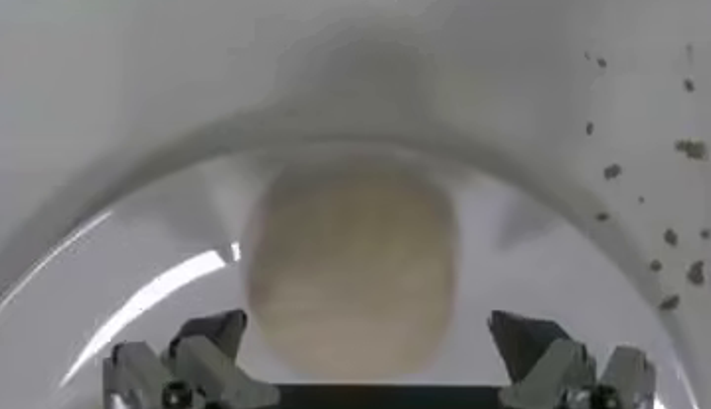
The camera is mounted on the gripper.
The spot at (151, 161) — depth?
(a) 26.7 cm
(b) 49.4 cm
(a) 26.7 cm

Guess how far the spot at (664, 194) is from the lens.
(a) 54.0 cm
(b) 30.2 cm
(b) 30.2 cm

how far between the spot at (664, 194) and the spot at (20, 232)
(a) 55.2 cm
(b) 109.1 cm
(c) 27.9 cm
(c) 27.9 cm

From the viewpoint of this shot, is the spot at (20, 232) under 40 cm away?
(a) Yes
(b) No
(a) Yes

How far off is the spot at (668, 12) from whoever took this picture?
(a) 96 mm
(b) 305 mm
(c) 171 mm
(b) 305 mm

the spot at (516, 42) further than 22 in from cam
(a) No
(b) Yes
(a) No

